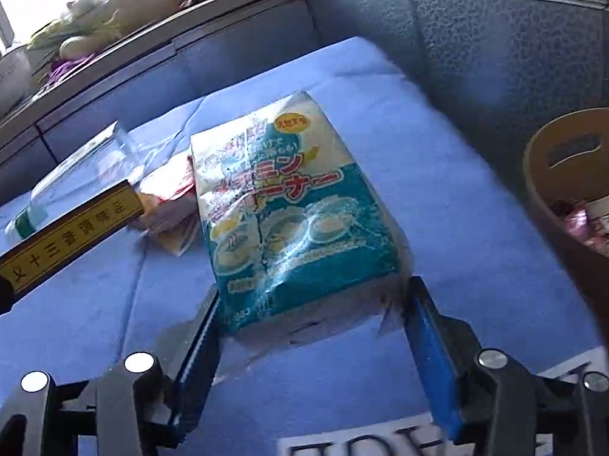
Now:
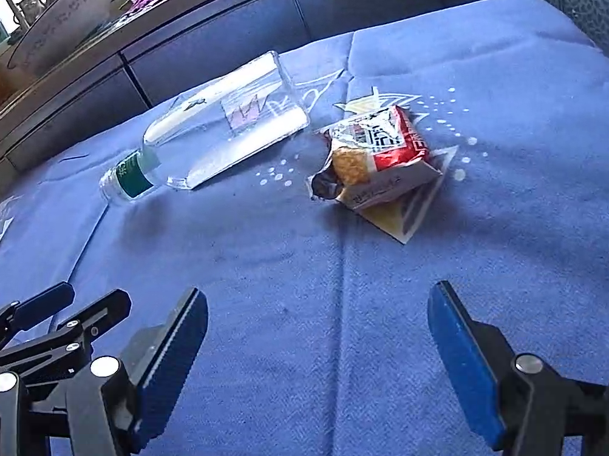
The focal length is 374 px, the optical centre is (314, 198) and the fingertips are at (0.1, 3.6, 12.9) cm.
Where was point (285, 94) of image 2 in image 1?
[136, 155]
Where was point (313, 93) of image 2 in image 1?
[153, 152]
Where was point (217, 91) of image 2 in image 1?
[75, 157]
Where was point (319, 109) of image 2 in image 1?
[153, 165]
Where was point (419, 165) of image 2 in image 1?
[184, 197]
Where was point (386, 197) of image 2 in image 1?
[169, 224]
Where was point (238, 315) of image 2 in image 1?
[75, 317]
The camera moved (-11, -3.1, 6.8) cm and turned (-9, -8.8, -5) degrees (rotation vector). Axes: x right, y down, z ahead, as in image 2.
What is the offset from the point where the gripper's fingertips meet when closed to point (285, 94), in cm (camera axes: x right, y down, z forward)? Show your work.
Same point in image 1: (136, 155)
Lens distortion: too large to triangulate
Estimated depth: about 34.7 cm
Right of the camera: about -2.9 cm
Down from the camera: about -10.0 cm
From the fingertips = (right, down, depth) - fingertips = (-2.9, -10.0, 34.7) - (0.1, 3.6, 12.9) = (-3.0, -13.6, 21.8) cm
Is that point where the fingertips would close? no
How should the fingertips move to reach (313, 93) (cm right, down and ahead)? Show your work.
Same point in image 1: (153, 152)
Lens distortion: too large to triangulate
Estimated depth: about 33.4 cm
Right of the camera: about -0.1 cm
Down from the camera: about -9.7 cm
From the fingertips = (right, down, depth) - fingertips = (-0.1, -9.7, 33.4) - (0.1, 3.6, 12.9) = (-0.2, -13.3, 20.5) cm
Is that point where the fingertips would close? no
